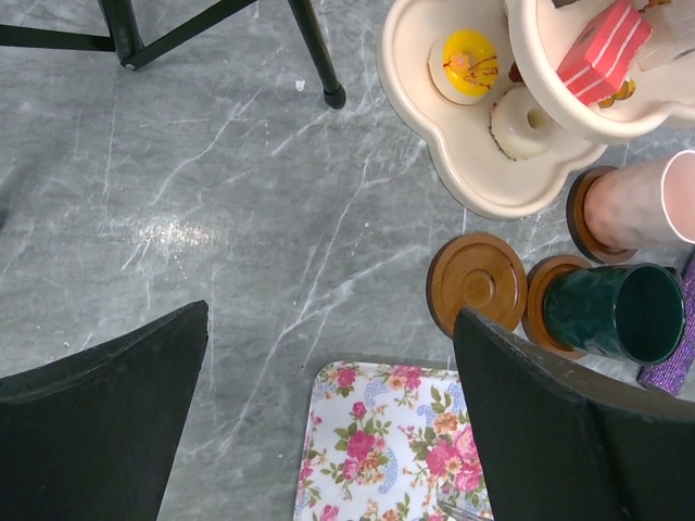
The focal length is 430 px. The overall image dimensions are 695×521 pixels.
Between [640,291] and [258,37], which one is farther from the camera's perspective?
[640,291]

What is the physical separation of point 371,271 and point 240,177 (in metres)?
0.139

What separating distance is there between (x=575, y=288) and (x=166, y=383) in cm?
38.5

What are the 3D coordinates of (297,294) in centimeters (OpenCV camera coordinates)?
(-4.1, 2.7, 36.1)

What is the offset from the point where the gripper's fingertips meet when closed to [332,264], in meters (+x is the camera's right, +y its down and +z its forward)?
(-0.006, -0.017, 0.223)

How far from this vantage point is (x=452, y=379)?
1.314ft

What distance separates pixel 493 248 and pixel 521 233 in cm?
4.7

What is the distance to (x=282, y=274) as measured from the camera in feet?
1.174

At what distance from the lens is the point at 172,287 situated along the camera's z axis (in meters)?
0.329

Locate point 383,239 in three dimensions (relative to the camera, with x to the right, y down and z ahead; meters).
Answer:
(0.035, -0.022, 0.389)

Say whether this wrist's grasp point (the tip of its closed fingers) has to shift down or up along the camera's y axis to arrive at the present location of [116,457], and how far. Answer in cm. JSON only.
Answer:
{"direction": "down", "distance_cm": 2.5}

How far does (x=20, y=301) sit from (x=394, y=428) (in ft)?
1.017

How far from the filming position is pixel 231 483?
33.6 centimetres

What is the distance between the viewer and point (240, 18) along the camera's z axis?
35.7 cm

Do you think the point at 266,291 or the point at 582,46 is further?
the point at 266,291

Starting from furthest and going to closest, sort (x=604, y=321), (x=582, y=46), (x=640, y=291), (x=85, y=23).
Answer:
1. (x=640, y=291)
2. (x=604, y=321)
3. (x=85, y=23)
4. (x=582, y=46)

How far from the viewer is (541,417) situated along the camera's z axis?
82 mm

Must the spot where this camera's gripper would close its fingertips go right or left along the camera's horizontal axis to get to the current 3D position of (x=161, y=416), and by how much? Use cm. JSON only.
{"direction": "left", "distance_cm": 4.3}

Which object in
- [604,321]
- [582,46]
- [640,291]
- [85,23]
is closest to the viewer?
[582,46]

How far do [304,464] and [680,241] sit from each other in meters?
0.388

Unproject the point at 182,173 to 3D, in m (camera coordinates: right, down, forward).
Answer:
(-0.129, -0.072, 0.336)

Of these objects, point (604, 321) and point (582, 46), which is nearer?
point (582, 46)

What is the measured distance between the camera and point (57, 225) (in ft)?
1.004

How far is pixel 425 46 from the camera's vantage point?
1.334 ft

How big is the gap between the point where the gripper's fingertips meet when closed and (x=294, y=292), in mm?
214

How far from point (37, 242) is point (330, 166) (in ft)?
0.761

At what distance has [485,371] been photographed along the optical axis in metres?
0.114
